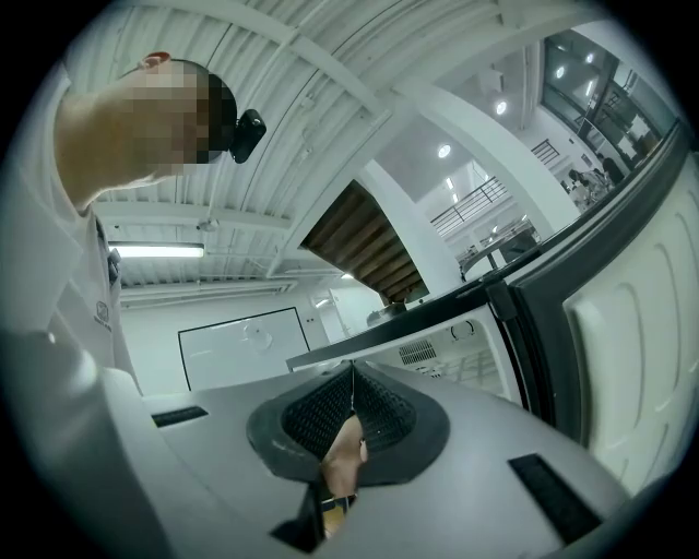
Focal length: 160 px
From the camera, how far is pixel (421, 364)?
~13.9 in.
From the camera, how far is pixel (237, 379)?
~45.8 in.
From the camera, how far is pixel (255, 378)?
~48.8 in.
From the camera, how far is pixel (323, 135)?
~49.0 in.
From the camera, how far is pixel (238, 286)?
~98.7 in.
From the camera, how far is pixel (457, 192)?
~188.5 in.
